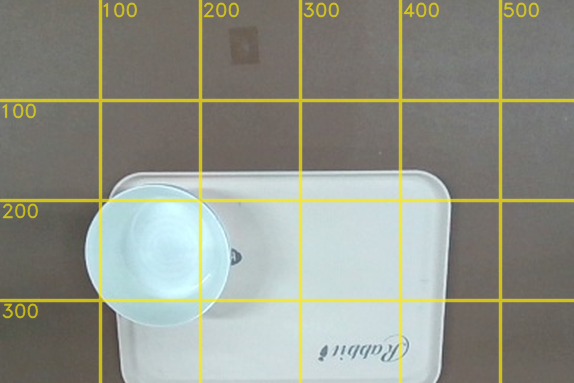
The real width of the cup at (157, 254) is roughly 117 mm.
